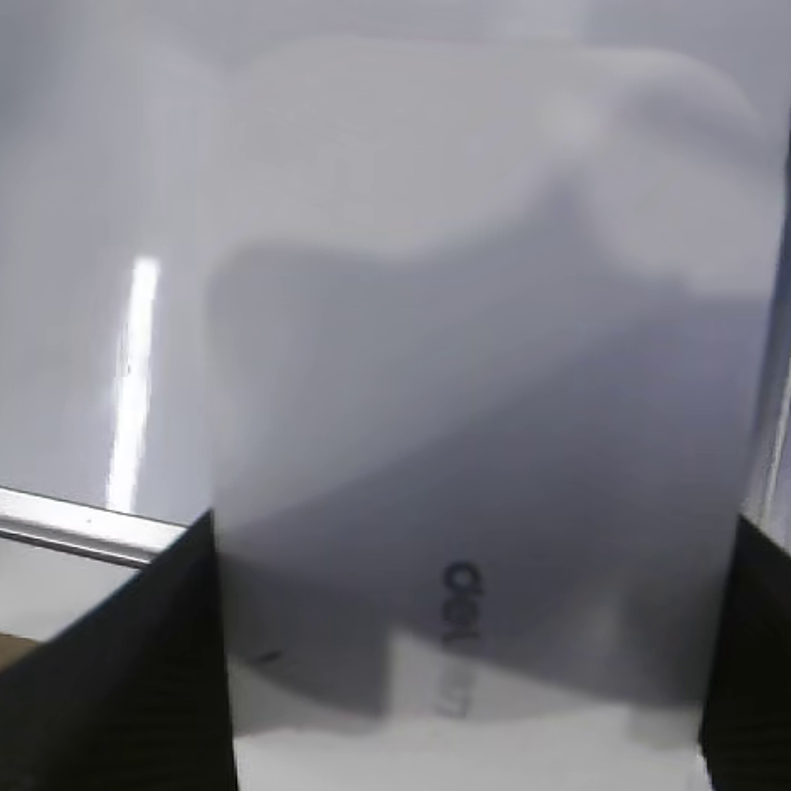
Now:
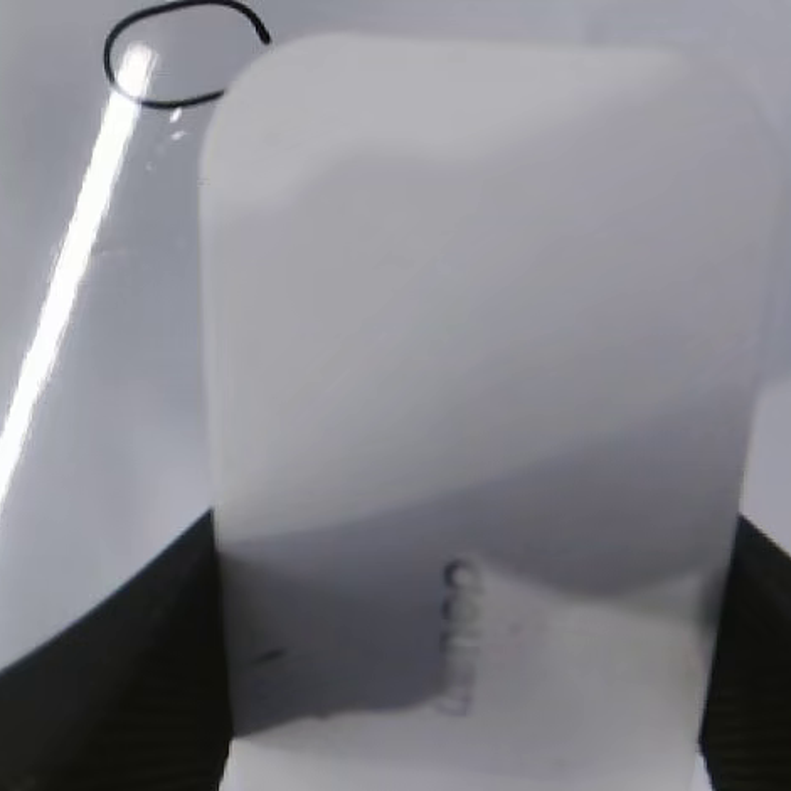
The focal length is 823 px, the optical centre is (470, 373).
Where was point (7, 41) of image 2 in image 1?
out of view
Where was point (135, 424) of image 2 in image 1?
[6, 198]
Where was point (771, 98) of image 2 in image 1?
out of view
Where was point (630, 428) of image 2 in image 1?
out of view
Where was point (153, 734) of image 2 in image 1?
on the gripper
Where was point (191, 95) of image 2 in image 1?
out of view
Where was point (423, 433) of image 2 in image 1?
out of view
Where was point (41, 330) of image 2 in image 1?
out of view
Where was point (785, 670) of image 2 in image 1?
on the gripper
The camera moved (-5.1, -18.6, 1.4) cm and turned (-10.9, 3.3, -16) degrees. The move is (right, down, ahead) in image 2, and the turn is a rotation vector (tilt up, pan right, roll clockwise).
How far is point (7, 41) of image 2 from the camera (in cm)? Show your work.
Match in image 1: out of view, so can't triangulate
Depth by eye ≈ 24.8 cm
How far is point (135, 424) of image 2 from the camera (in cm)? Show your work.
Match in image 1: (6, 198)
Lens distortion: small
Corrected for the turn = (6, 198) rotated by (10.9, -3.3, 16) degrees = (0, -129)
Parallax in y = -129 - 424 = -553 px
Pixels from centre = -129 - 373 = -502 px
Depth = (focal length * move down - pixels from centre * move ahead) / parallax = (823 * (-18.6) - (-502) * 1.4) / (-553) = (-15307.8 - (-702.8)) / (-553) = -14605 / (-553) = 26.4 cm
